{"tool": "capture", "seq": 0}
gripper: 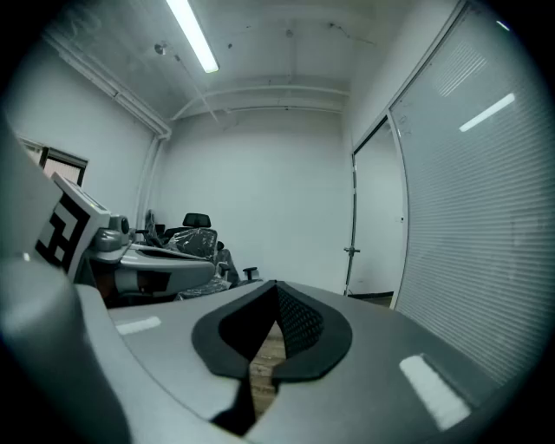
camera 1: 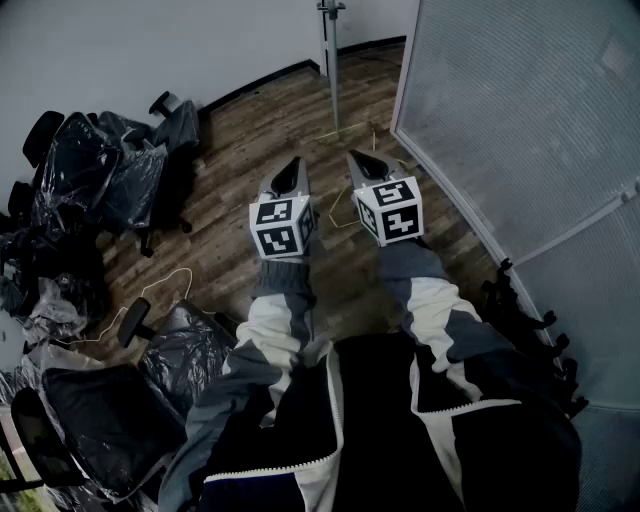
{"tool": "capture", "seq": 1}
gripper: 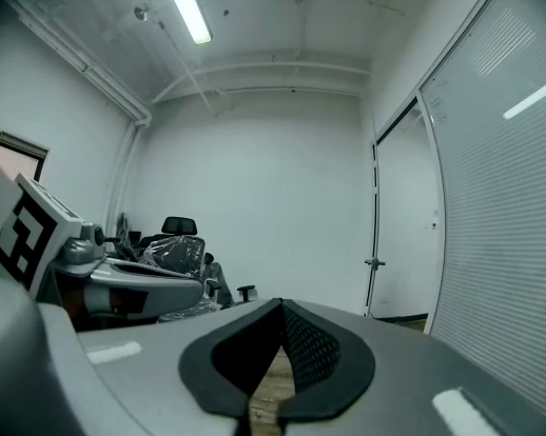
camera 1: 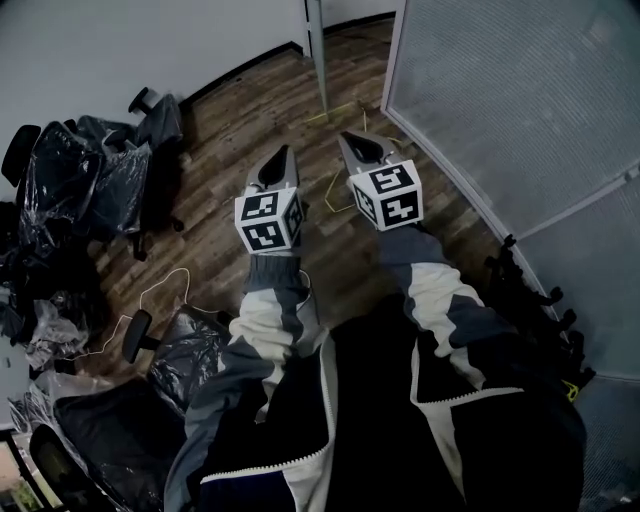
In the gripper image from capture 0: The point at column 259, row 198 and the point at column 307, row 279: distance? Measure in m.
1.33
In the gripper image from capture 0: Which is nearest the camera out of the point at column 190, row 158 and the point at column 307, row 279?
point at column 307, row 279
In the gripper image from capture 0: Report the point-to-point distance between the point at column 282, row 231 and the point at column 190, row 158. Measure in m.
2.10
